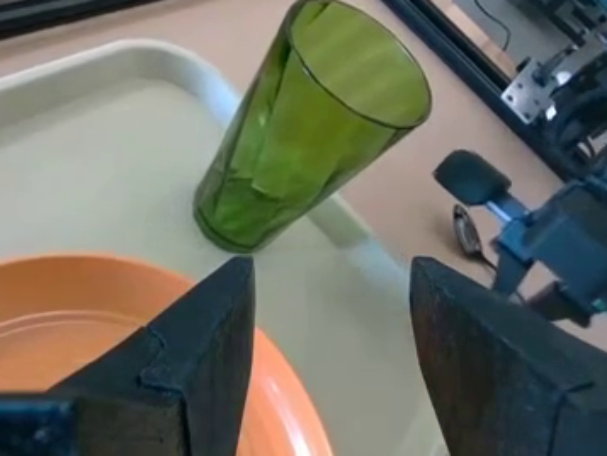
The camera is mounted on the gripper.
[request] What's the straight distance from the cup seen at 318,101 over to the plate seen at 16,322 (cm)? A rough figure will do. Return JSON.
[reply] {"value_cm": 19}
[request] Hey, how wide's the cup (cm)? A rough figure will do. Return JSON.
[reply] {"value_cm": 7}
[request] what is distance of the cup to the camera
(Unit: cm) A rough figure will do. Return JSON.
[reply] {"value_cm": 26}
